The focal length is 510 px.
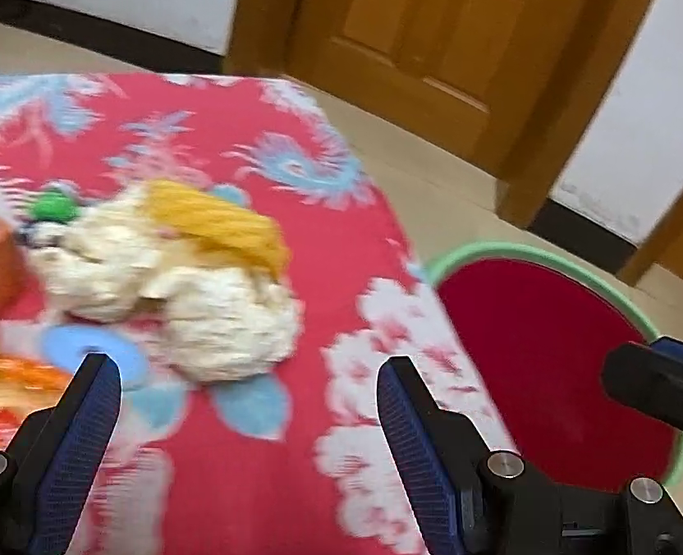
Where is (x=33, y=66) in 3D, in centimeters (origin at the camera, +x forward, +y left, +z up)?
(124.6, 93.0, 64.6)

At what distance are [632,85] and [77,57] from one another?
1.62 m

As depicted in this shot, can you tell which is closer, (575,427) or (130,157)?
(130,157)

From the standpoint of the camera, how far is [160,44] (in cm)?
132.7

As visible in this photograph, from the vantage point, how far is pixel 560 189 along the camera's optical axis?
4.332 ft

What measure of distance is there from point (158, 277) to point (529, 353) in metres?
0.38

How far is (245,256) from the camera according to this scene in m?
0.20

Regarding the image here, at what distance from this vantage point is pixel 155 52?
1.35 m

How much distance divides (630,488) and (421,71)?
1.52 meters

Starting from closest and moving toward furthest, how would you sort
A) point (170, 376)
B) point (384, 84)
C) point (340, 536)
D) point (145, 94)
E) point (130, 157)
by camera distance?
point (340, 536) → point (170, 376) → point (130, 157) → point (145, 94) → point (384, 84)

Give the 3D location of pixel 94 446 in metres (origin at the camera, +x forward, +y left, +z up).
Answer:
(0.093, 0.050, -0.037)

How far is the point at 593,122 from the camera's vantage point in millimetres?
1164

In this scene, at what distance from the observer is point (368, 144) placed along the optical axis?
1.44 metres

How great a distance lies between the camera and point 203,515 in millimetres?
176

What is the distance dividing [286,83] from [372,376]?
28.7 centimetres

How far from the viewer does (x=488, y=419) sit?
25.0 cm

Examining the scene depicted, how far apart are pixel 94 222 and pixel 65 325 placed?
0.162 ft

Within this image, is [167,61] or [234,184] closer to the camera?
[234,184]

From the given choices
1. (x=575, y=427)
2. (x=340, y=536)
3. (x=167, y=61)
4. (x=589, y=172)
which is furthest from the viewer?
(x=167, y=61)

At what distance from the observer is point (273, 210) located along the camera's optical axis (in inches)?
11.98

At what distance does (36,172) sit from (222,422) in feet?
0.62

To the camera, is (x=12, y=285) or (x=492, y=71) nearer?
(x=12, y=285)

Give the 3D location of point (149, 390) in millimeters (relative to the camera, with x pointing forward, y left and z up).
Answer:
(203, 80, -50)
